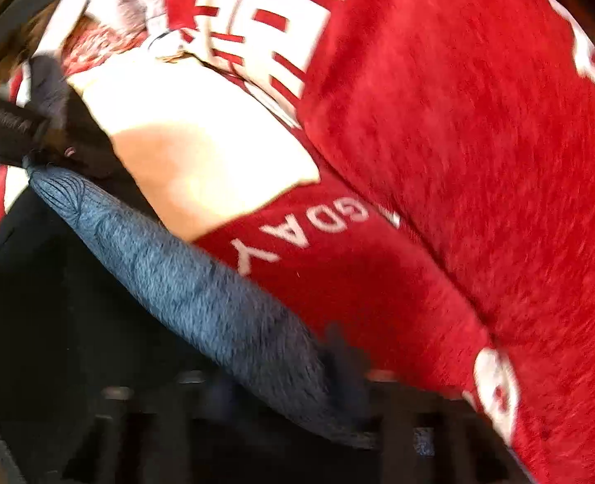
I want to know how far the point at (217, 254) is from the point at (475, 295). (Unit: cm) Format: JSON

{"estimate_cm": 20.3}

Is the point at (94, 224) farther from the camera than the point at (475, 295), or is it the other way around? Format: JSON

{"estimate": "point at (475, 295)"}

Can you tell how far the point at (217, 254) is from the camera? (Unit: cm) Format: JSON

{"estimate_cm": 16.6}

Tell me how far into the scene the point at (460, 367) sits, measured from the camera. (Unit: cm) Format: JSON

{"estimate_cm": 14.7}

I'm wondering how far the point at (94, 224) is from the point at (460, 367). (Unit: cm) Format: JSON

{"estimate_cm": 25.0}

